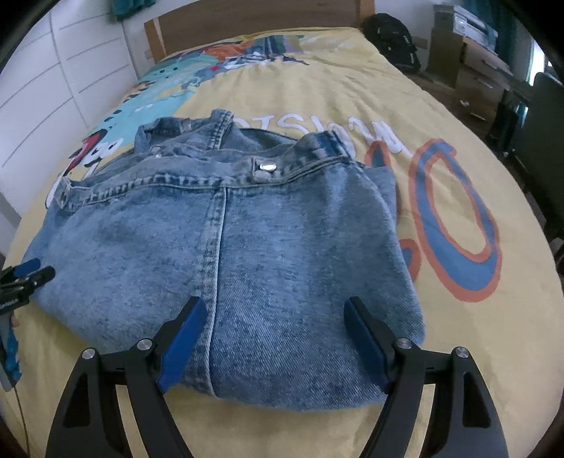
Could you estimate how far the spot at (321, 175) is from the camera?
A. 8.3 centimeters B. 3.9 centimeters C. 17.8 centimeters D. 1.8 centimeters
C
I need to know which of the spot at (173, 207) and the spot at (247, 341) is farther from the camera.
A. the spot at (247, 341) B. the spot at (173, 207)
B
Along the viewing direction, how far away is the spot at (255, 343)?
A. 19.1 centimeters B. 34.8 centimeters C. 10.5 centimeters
C
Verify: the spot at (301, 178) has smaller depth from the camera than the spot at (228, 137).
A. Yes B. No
A
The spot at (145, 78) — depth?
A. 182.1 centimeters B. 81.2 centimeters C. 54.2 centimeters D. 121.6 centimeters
B
